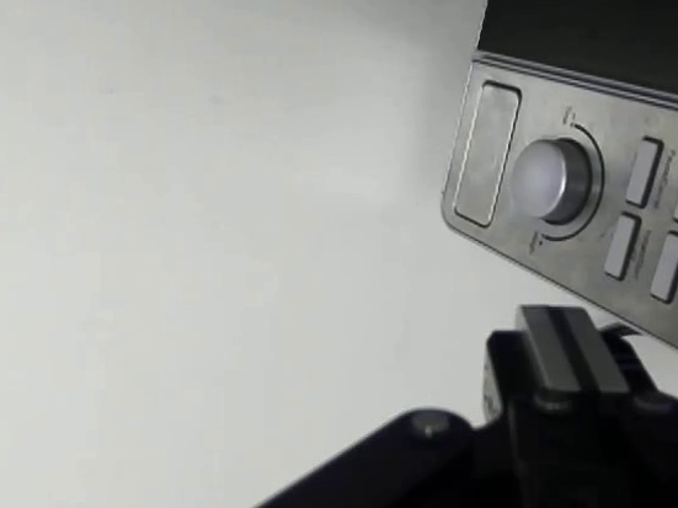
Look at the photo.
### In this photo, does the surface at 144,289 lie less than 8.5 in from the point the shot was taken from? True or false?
False.

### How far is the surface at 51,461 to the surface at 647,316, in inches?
9.6 in.

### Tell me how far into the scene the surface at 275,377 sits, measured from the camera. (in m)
0.395 m.

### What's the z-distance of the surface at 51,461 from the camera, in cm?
35.6 cm.

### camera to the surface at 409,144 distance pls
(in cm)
38.8 cm.

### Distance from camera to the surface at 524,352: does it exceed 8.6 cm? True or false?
True.

